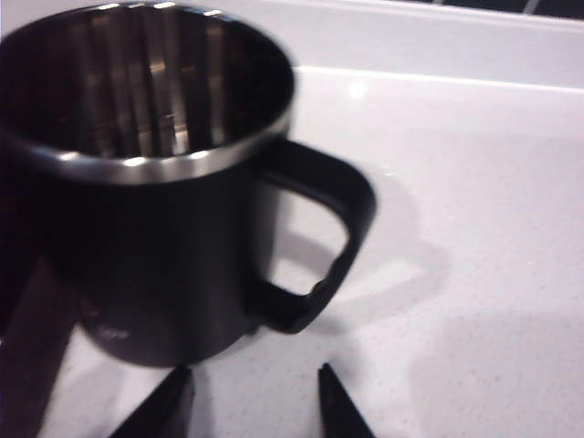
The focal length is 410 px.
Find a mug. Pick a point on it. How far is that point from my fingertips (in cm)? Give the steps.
Where the fingertips would meet: at (258, 379), depth ≈ 9.6 cm
Mug: at (151, 159), depth ≈ 9.1 cm
Ahead = object depth − fingertip depth = 9.1 − 9.6 = -0.5 cm
Right of the fingertips ≈ -2.3 cm
Down from the fingertips ≈ -5.0 cm
Distance = √(ahead² + right² + down²) = √((-0.5)² + (-2.3)² + (-5.0)²) = 5.5 cm
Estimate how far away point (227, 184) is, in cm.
10.4
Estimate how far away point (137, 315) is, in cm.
13.3
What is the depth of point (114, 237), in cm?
10.6
